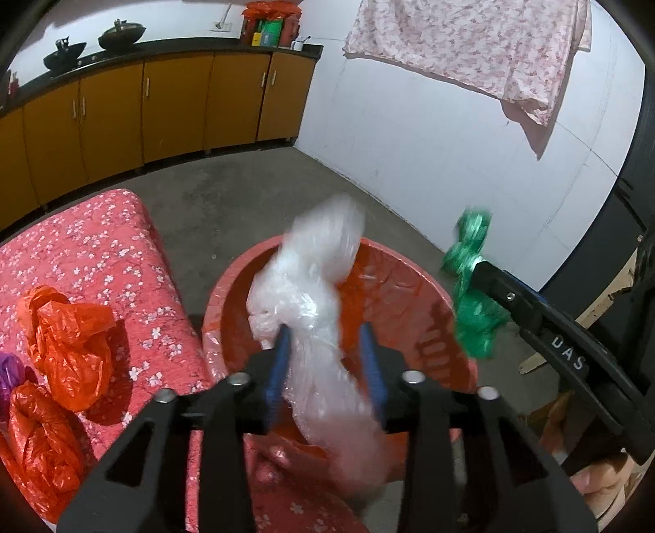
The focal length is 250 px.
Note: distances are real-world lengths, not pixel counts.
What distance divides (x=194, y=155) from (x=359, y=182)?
3.631 feet

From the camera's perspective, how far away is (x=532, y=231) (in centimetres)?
86.0

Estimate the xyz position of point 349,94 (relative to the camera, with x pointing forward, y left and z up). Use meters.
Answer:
(1.299, -0.137, 1.069)

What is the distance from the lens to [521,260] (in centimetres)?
94.7

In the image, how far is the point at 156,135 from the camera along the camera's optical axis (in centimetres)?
104.8

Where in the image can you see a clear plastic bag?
(311,312)

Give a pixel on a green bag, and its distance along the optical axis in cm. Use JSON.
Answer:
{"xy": [471, 299], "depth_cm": 14.8}

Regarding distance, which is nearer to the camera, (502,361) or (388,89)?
(502,361)

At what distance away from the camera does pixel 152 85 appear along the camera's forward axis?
0.815 m

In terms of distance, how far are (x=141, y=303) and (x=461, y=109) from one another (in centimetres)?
131.9

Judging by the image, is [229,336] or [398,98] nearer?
[229,336]

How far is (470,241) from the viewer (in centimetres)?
16.5

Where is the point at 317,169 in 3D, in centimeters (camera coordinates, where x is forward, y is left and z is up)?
(162.6, 7.3, 65.8)

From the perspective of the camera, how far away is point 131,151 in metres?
0.992

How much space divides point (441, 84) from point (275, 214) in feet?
3.463

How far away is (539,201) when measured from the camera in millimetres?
791

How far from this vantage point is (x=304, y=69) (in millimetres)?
1345

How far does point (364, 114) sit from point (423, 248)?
2.802 feet

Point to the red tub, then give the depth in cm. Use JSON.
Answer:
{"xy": [414, 295], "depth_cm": 31.8}

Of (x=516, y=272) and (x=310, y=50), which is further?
(x=310, y=50)

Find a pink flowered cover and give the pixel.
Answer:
(94,246)
